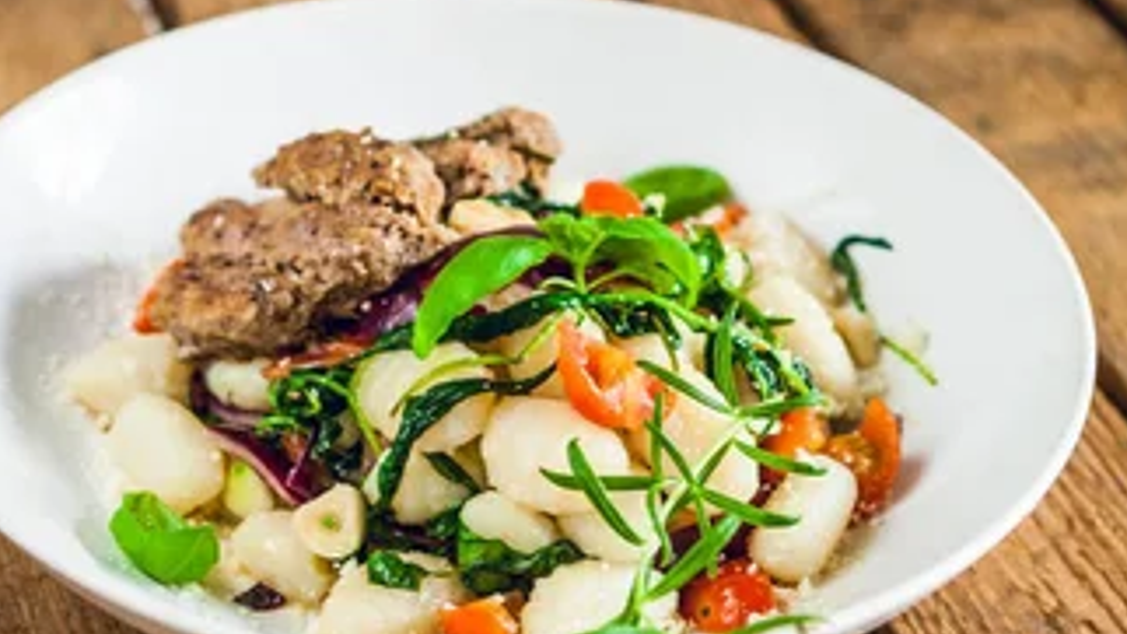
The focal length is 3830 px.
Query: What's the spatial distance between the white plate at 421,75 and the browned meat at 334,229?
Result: 12.7 cm
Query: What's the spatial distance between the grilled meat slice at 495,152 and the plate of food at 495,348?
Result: 7.9 cm
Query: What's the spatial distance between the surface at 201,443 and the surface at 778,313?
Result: 13.5 cm
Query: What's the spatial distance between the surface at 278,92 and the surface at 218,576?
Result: 17.7 cm
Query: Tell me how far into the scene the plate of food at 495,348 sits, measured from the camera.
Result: 82.2 cm
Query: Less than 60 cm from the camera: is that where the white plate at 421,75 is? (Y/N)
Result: N
